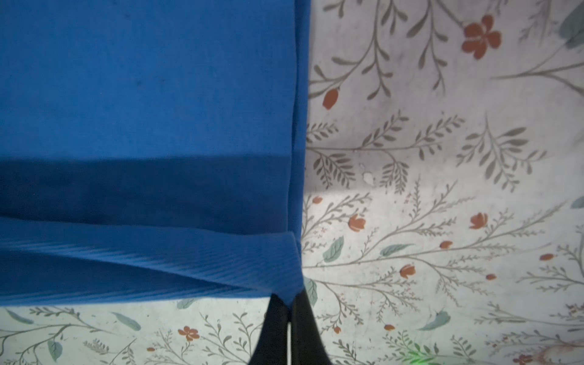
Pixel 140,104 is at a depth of 0.109 m.
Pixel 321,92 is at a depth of 0.116 m.
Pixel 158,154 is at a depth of 0.116 m.
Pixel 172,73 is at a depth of 0.105 m.
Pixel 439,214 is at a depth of 0.138 m.
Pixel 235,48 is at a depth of 0.104 m.
